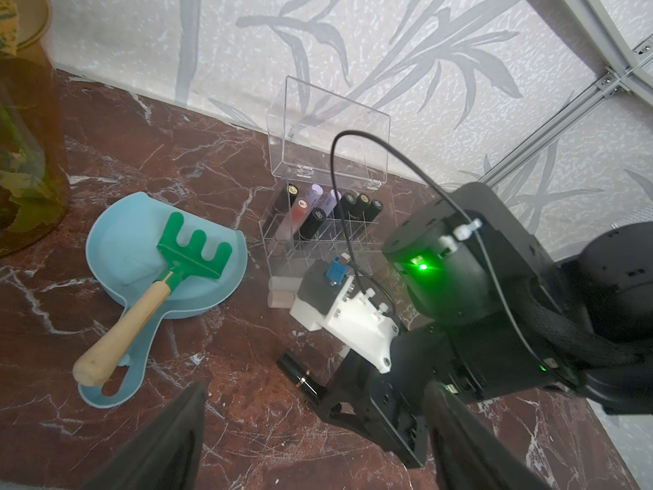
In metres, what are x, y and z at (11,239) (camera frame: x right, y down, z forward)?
(-0.267, -0.005, 0.219)

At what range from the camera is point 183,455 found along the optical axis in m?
0.079

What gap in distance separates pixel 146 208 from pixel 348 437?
12.75 inches

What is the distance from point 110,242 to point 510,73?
2.465 ft

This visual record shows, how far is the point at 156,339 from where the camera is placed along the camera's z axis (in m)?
0.248

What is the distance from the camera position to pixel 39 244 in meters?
0.236

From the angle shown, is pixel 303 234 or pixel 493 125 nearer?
pixel 303 234

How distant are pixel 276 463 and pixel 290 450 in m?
0.017

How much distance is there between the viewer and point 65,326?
0.218 metres

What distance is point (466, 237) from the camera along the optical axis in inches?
5.94

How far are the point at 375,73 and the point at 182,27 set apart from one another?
0.322 metres

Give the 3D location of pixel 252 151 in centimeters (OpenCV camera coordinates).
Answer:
(-12.5, -14.6, 45.1)

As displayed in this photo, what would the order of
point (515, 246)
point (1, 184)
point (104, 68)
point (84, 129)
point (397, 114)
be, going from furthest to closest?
point (397, 114) > point (104, 68) > point (84, 129) > point (1, 184) > point (515, 246)

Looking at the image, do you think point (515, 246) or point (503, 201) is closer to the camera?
point (515, 246)

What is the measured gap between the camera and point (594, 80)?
2.140ft

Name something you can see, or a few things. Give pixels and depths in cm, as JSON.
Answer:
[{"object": "blue dustpan", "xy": [113, 238], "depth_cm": 26.9}]

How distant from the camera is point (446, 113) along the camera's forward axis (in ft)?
2.055

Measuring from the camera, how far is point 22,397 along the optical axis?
7.34 inches
